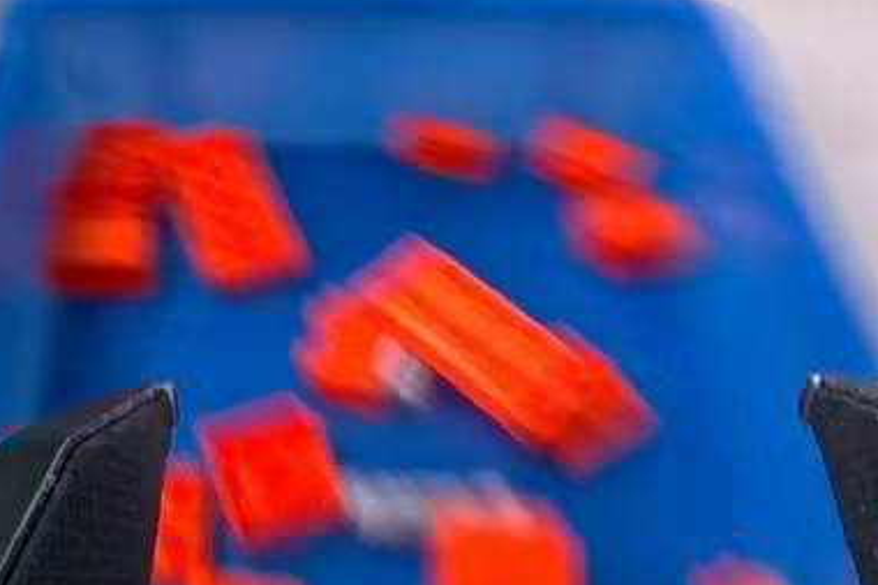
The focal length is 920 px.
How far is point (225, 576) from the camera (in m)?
0.218
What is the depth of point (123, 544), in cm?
8.4
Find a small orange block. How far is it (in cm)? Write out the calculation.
Position in the image: (266, 449)
Edges: (215, 491), (332, 452)
Size in the image = √((332 − 215)² + (491 − 452)²) = 123 px
Real size ≈ 3.2 cm
Distance from the camera = focal length × real size ÷ size in the image = 920 × 3.2 ÷ 123 = 23.9 cm
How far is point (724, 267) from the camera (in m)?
0.270
